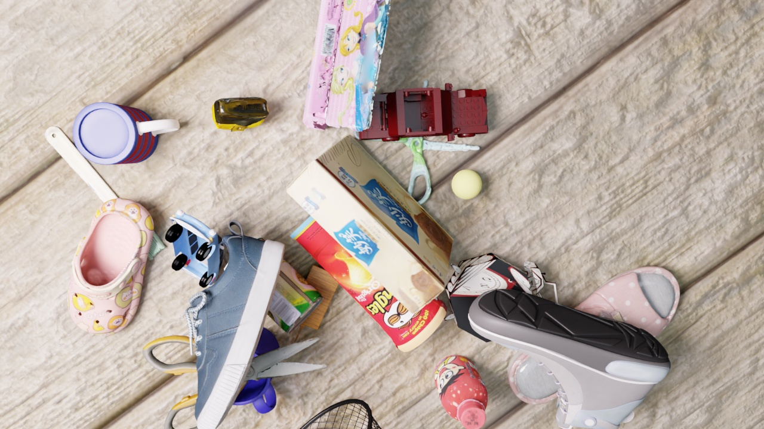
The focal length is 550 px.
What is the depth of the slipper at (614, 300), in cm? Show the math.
Edges: (508, 383), (677, 281)
Physical span across the line of sight ≈ 27.3 cm
Span in the image = √((677 - 508)² + (383 - 281)²) = 197 px
Depth = focal length × physical span / span in the image = 550 × 27.3 / 197 = 76.2 cm
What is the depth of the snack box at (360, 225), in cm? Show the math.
Edges: (315, 159), (444, 289)
Physical span across the line of sight ≈ 22.6 cm
Span in the image = √((444 - 315)² + (289 - 159)²) = 183 px
Depth = focal length × physical span / span in the image = 550 × 22.6 / 183 = 67.9 cm
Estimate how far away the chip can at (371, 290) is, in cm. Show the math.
Edges: (310, 217), (427, 339)
Physical span across the line of sight ≈ 22.3 cm
Span in the image = √((427 - 310)² + (339 - 217)²) = 169 px
Depth = focal length × physical span / span in the image = 550 × 22.3 / 169 = 72.6 cm
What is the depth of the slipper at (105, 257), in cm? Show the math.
Edges: (123, 198), (94, 333)
Physical span across the line of sight ≈ 17.8 cm
Span in the image = √((123 - 94)² + (333 - 198)²) = 138 px
Depth = focal length × physical span / span in the image = 550 × 17.8 / 138 = 70.9 cm
